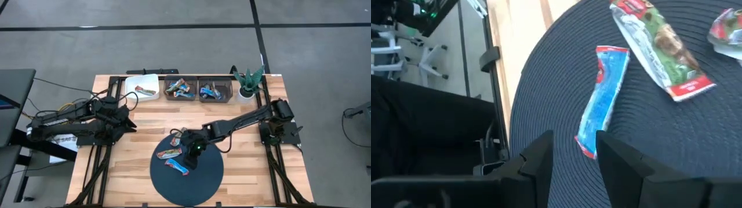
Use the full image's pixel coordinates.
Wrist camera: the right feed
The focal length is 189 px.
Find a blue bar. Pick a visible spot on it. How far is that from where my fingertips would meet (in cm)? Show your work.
Where the fingertips would meet: pixel (575, 137), depth ≈ 10.9 cm
Blue bar: pixel (604, 100), depth ≈ 19.5 cm
Ahead = object depth − fingertip depth = 19.5 − 10.9 = 8.6 cm
Right of the fingertips ≈ 3.8 cm
Down from the fingertips ≈ -2.4 cm
Total distance = √(ahead² + right² + down²) = √(8.6² + 3.8² + (-2.4)²) = 9.7 cm
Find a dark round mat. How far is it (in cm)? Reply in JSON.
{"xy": [718, 168], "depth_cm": 15.8}
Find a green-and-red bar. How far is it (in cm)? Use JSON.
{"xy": [661, 48], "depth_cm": 17.2}
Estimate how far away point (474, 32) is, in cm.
198.3
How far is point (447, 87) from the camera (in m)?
2.23
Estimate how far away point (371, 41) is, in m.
1.84
